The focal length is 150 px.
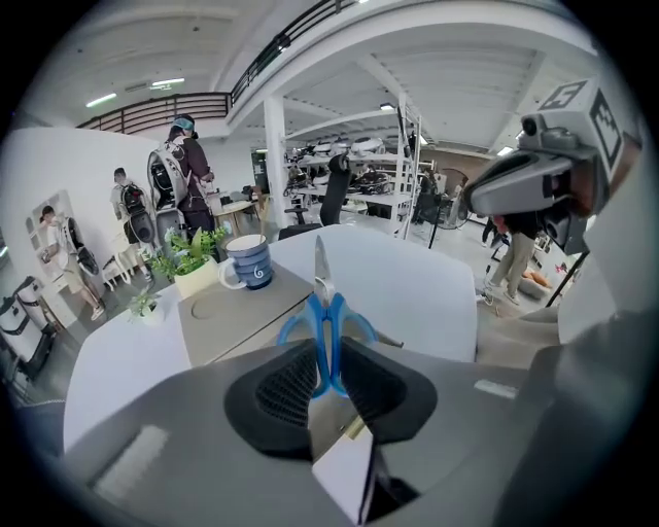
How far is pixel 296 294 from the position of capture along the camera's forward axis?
27.5 centimetres

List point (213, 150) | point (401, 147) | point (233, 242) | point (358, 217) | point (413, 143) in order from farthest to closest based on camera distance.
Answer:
point (213, 150), point (358, 217), point (413, 143), point (401, 147), point (233, 242)

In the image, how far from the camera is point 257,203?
536.1 cm

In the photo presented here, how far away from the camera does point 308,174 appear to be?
96.93 inches

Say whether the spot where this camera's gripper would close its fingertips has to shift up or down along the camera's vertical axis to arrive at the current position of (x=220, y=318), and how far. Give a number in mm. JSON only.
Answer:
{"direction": "down", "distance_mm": 41}

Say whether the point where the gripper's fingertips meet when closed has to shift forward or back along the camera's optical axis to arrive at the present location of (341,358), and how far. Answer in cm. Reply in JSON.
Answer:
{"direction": "back", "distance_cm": 2.0}

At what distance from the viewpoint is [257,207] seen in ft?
17.780

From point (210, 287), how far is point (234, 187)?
581.7 cm

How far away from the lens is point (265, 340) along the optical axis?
22.0cm

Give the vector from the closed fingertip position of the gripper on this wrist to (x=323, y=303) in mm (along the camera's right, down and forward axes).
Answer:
(-12, -22, 8)

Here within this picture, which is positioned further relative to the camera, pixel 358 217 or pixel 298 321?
pixel 358 217

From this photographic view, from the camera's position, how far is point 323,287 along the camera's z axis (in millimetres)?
123

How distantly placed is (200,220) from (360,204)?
8.720ft

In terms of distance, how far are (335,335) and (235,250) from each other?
0.217 m

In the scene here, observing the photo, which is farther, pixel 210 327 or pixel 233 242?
pixel 233 242

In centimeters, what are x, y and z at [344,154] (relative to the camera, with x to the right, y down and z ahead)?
(11.8, -84.1, 106.8)

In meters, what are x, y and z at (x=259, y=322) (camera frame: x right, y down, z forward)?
(-0.108, 0.094, 0.221)

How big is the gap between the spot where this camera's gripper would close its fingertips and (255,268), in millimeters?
206

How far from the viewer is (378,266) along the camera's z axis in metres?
0.438

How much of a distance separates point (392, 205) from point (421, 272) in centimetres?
120.3

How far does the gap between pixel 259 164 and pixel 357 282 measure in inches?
253.68

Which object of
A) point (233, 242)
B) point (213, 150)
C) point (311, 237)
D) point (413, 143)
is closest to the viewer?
point (233, 242)

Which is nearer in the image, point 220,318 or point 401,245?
point 220,318

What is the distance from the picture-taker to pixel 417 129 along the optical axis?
1.290 metres

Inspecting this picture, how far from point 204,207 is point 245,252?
1.252 metres

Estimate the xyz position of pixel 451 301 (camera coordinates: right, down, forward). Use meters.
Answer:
(0.287, 0.091, 0.305)

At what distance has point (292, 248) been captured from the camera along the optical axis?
54.9cm
